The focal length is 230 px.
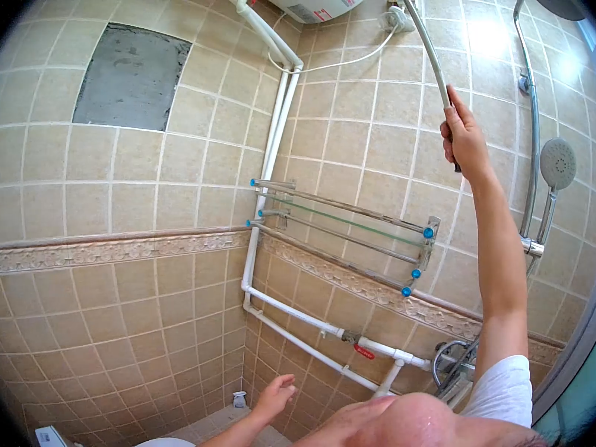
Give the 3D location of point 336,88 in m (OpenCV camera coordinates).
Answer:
(0.131, -0.468, 0.686)

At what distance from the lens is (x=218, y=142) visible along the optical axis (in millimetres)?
701

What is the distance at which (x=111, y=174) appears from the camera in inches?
17.88

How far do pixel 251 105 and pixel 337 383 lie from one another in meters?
1.091

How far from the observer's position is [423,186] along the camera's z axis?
0.561 metres

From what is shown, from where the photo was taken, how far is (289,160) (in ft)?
2.722

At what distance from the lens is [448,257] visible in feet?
1.699

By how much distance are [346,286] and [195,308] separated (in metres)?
0.589

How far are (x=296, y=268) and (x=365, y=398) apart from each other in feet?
1.913

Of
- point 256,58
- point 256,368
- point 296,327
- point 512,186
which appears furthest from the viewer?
point 256,368

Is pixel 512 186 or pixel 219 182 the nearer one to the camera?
pixel 512 186

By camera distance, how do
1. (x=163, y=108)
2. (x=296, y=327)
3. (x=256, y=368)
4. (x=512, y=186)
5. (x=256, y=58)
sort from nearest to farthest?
(x=512, y=186) < (x=163, y=108) < (x=256, y=58) < (x=296, y=327) < (x=256, y=368)

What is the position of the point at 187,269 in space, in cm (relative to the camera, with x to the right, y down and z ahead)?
(-39.8, 16.6, 74.2)

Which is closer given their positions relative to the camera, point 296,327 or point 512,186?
point 512,186

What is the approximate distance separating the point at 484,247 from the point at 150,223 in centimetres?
80.8

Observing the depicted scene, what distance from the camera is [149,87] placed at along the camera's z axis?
1.489ft

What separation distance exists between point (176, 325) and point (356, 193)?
819mm

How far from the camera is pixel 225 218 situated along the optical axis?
0.804 meters

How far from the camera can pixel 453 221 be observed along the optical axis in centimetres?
50.6

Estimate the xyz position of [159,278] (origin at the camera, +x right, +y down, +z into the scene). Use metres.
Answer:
(-0.471, 0.184, 0.657)

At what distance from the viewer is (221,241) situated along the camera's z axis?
0.825m

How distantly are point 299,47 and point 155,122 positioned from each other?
0.654 m

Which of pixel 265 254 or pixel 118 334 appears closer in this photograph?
pixel 118 334
